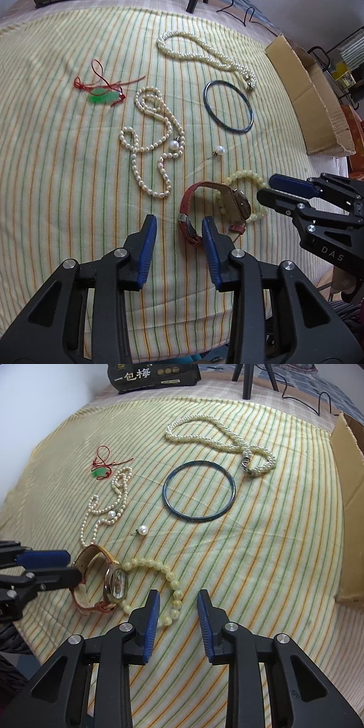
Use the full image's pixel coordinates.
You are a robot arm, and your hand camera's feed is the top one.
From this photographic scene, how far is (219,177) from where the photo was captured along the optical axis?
6.17 inches

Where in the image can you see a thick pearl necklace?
(205, 56)

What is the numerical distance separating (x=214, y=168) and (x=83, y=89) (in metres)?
0.145

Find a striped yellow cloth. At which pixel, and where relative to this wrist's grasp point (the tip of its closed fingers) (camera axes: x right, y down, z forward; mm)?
[37,168], offset (-112, -41, -30)

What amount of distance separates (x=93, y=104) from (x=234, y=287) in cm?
16.5

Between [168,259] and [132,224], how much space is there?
0.040 metres

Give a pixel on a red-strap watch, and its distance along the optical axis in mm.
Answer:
(232, 204), 136 mm

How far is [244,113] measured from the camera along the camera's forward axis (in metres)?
0.185

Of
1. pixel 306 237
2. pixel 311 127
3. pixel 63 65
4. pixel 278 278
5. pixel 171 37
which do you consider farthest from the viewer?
pixel 311 127

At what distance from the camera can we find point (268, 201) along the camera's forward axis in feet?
0.493

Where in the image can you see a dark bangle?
(229, 105)

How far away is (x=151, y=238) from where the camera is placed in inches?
3.58

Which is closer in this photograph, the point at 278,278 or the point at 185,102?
the point at 278,278

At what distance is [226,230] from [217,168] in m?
0.058

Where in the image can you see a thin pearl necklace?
[152,146]

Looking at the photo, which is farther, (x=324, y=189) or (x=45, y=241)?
(x=324, y=189)

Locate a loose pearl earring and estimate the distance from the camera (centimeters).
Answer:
[220, 149], 15.4 centimeters

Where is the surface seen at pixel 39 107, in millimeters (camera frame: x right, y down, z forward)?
(-130, -67, 105)

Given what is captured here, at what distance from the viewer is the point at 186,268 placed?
0.130 m

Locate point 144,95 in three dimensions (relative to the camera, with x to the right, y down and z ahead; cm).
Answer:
(-3.4, -8.0, 14.3)

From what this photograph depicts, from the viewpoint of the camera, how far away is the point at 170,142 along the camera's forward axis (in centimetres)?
14.2

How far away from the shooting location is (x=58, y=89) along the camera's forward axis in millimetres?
114

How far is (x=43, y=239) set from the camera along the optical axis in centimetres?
9.5
